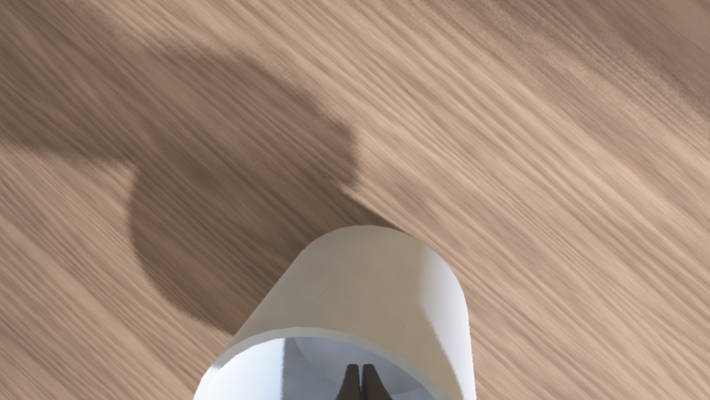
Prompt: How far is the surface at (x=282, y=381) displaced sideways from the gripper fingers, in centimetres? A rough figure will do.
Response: left: 3cm

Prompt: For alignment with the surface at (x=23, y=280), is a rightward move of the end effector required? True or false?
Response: false

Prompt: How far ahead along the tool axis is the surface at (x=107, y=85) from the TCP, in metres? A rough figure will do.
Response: 0.14m

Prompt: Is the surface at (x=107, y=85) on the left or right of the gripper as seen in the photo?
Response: left

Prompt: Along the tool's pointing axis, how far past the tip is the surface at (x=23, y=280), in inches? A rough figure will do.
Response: 5in

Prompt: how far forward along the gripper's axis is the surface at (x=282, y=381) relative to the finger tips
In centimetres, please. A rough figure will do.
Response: 6cm

